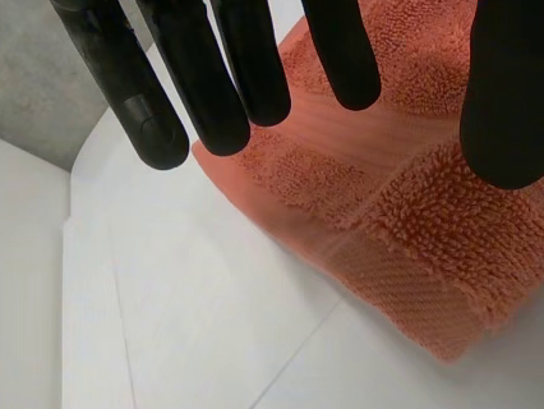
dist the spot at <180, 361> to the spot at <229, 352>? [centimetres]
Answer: 4 cm.
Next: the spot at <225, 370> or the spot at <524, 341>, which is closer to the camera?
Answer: The spot at <524, 341>.
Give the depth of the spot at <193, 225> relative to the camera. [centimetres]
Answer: 31 cm.
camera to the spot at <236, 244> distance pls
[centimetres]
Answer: 26 cm.
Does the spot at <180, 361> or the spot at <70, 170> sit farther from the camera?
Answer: The spot at <70, 170>.
